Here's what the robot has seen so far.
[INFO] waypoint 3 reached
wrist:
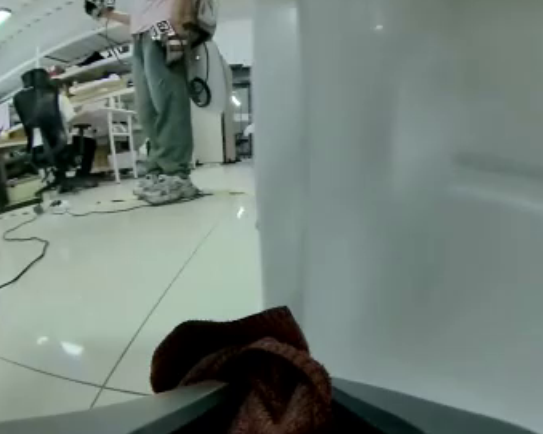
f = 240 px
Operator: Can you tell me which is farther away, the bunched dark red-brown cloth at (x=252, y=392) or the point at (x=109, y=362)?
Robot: The point at (x=109, y=362)
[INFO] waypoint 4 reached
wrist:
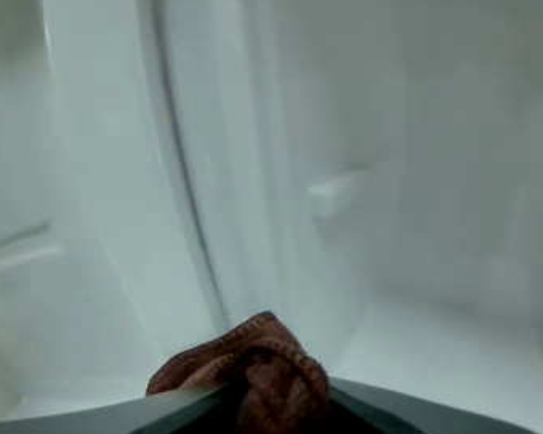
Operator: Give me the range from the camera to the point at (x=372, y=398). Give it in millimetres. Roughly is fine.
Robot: Roughly 64mm
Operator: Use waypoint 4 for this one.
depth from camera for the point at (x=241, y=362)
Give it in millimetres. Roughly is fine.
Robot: Roughly 86mm
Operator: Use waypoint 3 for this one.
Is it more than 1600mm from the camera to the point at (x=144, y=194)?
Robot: No
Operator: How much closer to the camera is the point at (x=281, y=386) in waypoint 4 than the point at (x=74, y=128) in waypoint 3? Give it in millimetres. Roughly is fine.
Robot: 1934mm
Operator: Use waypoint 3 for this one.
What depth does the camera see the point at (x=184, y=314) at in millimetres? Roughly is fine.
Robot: Roughly 339mm
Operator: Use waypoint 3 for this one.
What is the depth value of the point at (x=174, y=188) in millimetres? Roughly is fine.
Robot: Roughly 1188mm
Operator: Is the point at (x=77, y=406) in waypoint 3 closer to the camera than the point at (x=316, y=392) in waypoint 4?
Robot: No
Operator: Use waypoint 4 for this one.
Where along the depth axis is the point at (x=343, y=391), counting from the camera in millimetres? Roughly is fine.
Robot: Roughly 70mm
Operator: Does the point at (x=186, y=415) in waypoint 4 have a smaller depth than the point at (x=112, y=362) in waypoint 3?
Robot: Yes
